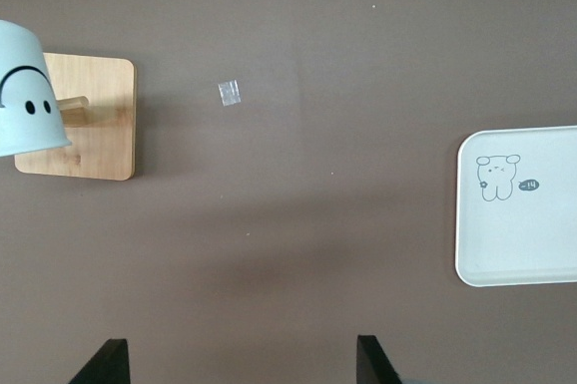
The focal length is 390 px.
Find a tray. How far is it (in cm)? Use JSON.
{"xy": [520, 234], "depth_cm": 53.8}
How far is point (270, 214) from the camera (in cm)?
54.1
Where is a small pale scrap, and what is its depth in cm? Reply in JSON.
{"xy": [230, 93], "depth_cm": 51.5}
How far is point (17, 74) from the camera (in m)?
0.26
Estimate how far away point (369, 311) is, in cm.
56.2
